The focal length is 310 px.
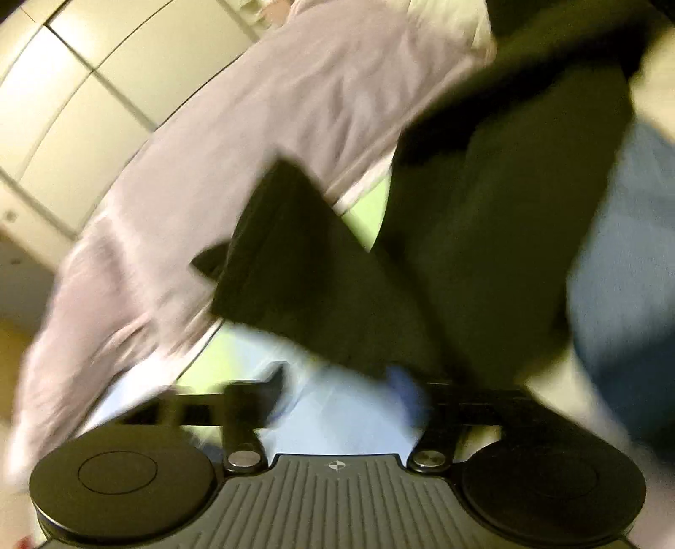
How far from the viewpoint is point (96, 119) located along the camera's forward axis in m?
1.294

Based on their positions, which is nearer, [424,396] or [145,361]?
[424,396]

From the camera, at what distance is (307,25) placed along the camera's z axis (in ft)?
1.424

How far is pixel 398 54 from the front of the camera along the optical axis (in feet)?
1.252

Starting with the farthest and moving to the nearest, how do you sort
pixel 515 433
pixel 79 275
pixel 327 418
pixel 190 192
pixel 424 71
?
pixel 79 275, pixel 190 192, pixel 424 71, pixel 327 418, pixel 515 433

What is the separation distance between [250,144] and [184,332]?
0.999 feet

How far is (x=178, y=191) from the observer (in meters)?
0.461

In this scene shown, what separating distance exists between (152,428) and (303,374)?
0.265 m

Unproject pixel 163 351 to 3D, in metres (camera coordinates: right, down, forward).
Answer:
(-0.299, 0.095, 0.497)

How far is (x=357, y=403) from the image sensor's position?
269mm

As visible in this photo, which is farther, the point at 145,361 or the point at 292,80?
the point at 145,361

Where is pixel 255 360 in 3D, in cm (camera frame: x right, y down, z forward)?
(-9.4, 7.5, 37.1)

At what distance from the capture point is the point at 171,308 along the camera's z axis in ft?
1.476

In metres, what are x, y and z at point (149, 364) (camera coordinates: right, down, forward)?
(-0.337, 0.123, 0.506)

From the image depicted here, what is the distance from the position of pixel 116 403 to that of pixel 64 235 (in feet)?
6.025

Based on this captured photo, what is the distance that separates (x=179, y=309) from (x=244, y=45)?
1.931m

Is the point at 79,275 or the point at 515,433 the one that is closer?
the point at 515,433

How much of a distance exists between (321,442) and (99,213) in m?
0.724

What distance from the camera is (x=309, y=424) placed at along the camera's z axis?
0.940 ft

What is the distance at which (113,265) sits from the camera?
540mm

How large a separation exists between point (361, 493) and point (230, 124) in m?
0.541

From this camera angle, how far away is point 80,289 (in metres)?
0.524

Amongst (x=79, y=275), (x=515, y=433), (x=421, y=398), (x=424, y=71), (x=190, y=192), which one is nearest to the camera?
(x=515, y=433)
